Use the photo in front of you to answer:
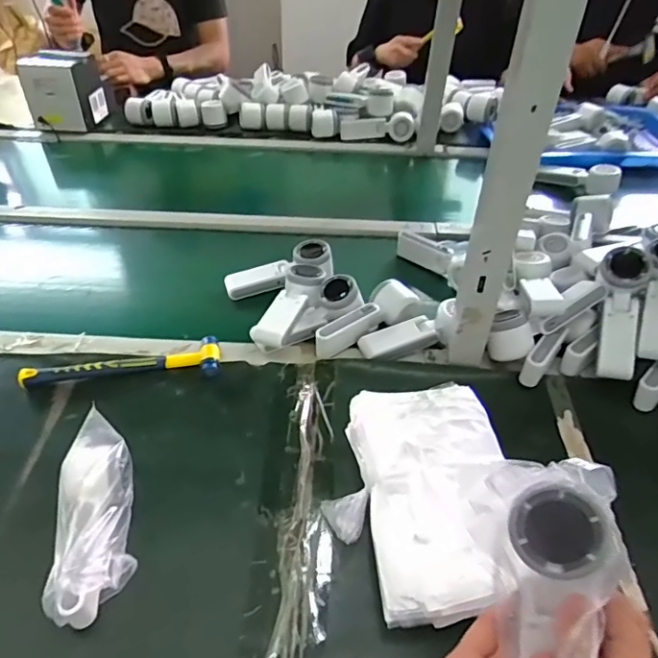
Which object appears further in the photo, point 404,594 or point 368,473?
point 368,473

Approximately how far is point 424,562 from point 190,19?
1629mm

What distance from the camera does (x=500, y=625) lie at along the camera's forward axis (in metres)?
0.345

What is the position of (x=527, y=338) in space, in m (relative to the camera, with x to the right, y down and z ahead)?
(0.255, 0.013, 0.689)

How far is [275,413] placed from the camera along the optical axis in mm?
648

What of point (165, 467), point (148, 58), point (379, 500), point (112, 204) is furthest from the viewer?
point (112, 204)

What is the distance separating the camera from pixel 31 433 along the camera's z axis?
650 mm

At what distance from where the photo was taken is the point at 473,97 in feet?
4.163

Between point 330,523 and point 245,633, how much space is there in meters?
0.125

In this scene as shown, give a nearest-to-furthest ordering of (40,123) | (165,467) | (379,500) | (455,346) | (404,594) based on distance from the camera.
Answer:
(404,594), (379,500), (165,467), (455,346), (40,123)

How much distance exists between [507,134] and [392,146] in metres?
0.753

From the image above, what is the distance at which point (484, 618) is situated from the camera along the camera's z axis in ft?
1.161

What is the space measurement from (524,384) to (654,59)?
4.011 ft

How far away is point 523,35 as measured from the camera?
0.465 m

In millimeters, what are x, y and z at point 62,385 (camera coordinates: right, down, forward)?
(-335, 72, 667)

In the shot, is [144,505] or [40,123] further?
[40,123]

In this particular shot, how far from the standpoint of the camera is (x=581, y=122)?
3.972ft

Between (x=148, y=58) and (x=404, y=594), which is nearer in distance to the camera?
(x=404, y=594)

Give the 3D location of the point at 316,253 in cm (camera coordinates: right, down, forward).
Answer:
(-2.0, -11.5, 82.1)

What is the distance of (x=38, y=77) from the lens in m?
1.179

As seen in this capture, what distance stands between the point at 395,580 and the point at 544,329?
1.278 feet

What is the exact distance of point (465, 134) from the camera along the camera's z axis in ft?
4.281

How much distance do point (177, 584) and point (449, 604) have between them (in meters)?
0.259
